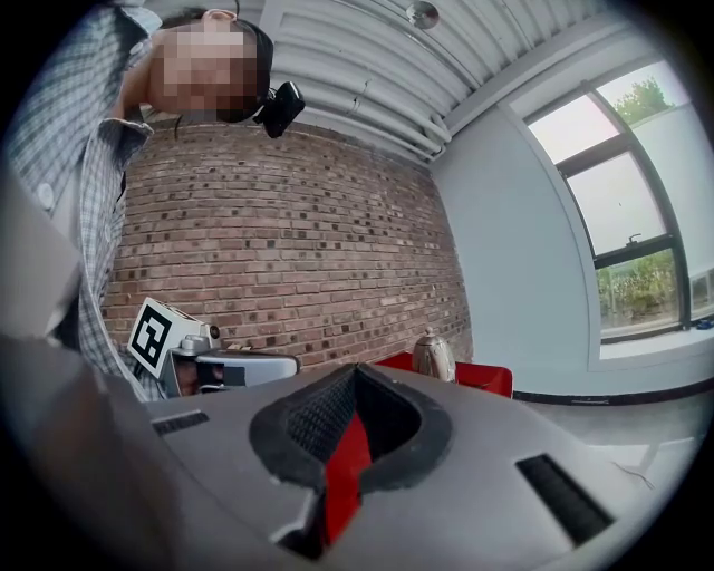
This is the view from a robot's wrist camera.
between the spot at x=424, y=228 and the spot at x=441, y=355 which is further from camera The spot at x=424, y=228, by depth.
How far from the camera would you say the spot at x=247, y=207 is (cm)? I'd say 74cm.
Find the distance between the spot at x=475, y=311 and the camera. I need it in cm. 141cm or so.
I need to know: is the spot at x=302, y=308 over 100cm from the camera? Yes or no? no
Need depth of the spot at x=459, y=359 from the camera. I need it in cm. 127cm from the camera.
